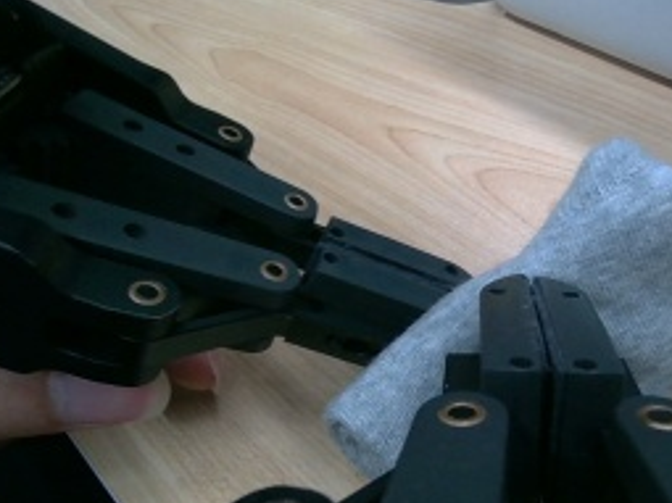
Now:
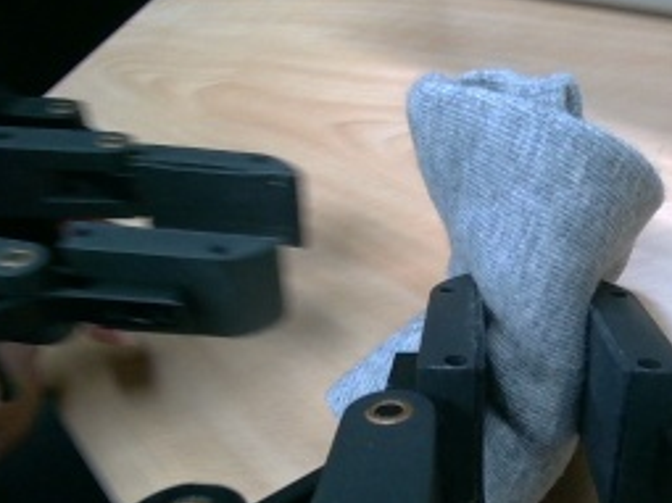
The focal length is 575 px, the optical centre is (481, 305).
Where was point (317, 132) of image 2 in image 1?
[363, 130]
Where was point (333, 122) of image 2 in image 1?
[382, 124]
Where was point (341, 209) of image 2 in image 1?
[394, 217]
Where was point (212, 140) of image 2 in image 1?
[232, 108]
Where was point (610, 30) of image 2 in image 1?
out of view
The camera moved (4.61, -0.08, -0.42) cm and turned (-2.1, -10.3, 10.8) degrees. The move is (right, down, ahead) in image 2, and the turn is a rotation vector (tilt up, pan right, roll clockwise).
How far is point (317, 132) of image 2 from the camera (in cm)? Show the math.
Match in image 1: (363, 130)
Lens distortion: small
Corrected for the turn = (363, 130) rotated by (2.1, 10.3, -10.8) degrees = (435, 127)
Disparity in x = 435 - 317 = 118 px
Pixels from centre = 435 - 481 = -46 px
Depth = (focal length · move right - pixels from centre · move ahead) / disparity = (575 · 4.61 - (-46) · (-0.42)) / 118 = (2650.75 - 19.32) / 118 = 2631.43 / 118 = 22.3 cm
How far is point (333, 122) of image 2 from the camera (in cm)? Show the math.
Match in image 1: (382, 124)
Lens distortion: small
Corrected for the turn = (382, 124) rotated by (2.1, 10.3, -10.8) degrees = (451, 116)
Disparity in x = 451 - 333 = 118 px
Pixels from centre = 451 - 481 = -30 px
Depth = (focal length · move right - pixels from centre · move ahead) / disparity = (575 · 4.61 - (-30) · (-0.42)) / 118 = (2650.75 - 12.6) / 118 = 2638.15 / 118 = 22.4 cm
